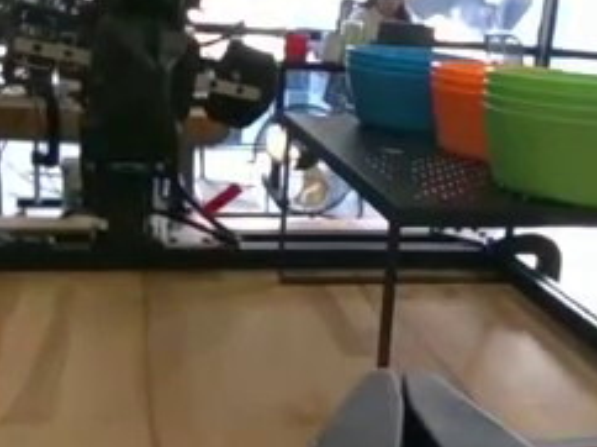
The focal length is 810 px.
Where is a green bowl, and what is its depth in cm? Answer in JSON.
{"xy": [578, 161], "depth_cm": 42.1}
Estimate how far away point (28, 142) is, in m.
1.683
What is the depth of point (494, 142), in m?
0.453
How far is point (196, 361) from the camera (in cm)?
57.1
